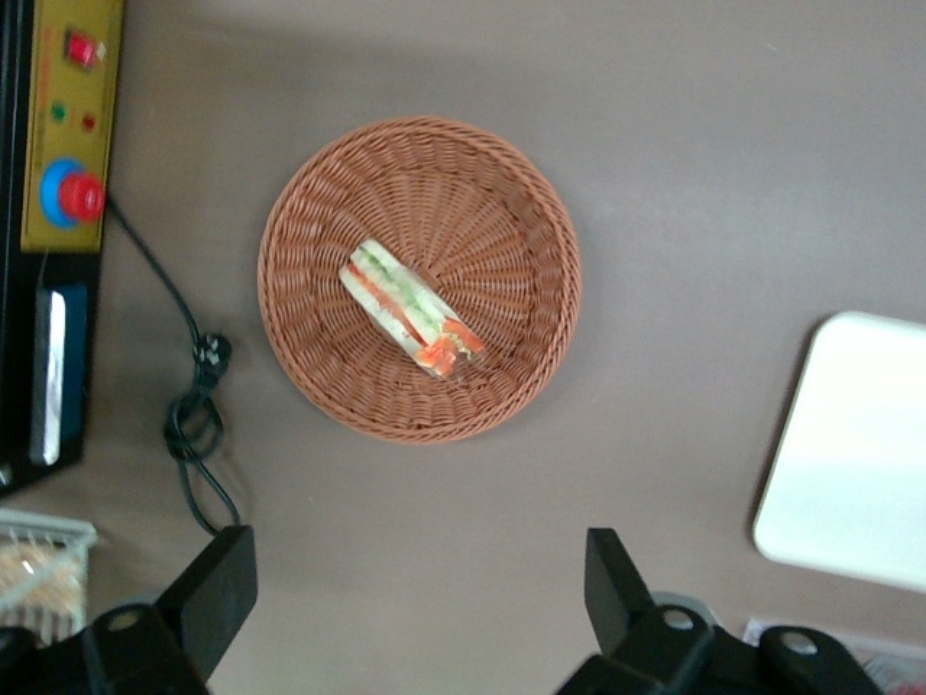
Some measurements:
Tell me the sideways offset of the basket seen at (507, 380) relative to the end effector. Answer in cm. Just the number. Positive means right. 5.3
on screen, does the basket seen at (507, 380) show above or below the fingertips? above
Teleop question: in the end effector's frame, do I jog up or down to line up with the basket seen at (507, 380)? down
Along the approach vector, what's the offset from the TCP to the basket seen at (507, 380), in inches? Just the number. 15.0
